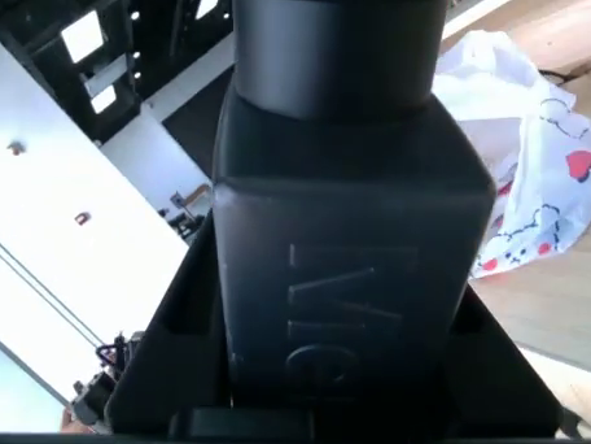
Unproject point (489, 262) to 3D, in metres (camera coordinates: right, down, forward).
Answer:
(0.178, 0.038, 0.398)

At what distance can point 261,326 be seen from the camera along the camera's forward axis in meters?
0.07

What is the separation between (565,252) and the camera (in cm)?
37.2

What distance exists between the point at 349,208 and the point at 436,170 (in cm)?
1.3

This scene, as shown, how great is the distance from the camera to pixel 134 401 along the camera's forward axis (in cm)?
6.6

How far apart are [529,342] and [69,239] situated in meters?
3.84

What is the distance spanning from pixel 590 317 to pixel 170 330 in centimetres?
33.0

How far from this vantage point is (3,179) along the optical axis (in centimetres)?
345.5

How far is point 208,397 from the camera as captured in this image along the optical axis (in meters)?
0.07

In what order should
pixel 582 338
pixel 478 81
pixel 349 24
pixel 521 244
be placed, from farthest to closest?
pixel 478 81 > pixel 521 244 > pixel 582 338 > pixel 349 24

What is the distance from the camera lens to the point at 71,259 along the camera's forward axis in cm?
352.3

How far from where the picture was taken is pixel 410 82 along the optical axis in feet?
0.20

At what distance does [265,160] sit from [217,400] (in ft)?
0.13

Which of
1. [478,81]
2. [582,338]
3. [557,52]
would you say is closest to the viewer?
[582,338]

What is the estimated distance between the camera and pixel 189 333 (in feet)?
0.27

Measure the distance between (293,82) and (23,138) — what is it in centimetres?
421.8

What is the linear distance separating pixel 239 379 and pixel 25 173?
4145 mm

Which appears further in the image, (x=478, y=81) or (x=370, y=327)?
(x=478, y=81)

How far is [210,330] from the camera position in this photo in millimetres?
81

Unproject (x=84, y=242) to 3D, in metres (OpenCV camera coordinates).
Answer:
(-1.805, 0.174, 3.534)

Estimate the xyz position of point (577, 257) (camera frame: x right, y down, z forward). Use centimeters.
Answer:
(23.2, 3.0, 35.8)
